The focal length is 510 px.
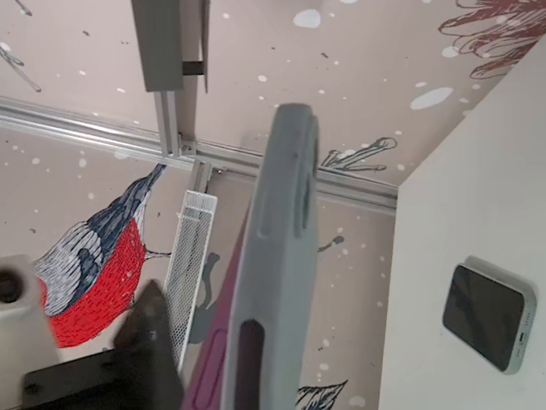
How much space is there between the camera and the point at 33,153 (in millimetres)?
904

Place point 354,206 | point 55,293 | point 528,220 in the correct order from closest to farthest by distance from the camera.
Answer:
1. point 528,220
2. point 55,293
3. point 354,206

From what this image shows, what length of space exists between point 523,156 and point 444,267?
178 mm

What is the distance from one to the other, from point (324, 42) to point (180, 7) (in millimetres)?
299

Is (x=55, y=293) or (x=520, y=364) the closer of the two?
(x=520, y=364)

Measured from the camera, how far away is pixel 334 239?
94.3cm

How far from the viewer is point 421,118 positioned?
753 mm

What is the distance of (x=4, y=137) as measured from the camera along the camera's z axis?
0.91 meters

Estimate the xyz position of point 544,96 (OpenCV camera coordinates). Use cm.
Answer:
(26.6, -9.8, 52.2)

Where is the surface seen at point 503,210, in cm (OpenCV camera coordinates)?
(24.2, 0.7, 55.1)

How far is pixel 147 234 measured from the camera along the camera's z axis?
89.5 centimetres

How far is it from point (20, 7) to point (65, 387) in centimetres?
59.5

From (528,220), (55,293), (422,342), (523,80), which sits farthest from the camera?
(55,293)

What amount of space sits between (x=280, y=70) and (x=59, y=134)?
44.3 cm

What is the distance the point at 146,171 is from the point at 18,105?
247 millimetres

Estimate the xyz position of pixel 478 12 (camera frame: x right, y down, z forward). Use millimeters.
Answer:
(218, -189, 566)

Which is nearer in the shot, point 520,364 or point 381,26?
point 520,364

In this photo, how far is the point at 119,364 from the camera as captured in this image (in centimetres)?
27.1

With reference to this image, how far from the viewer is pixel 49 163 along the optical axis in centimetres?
90.4

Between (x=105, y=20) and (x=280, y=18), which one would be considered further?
(x=105, y=20)

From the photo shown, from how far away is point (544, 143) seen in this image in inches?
19.84

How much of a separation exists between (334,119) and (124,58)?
1.058ft

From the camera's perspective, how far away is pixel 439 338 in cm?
63.5
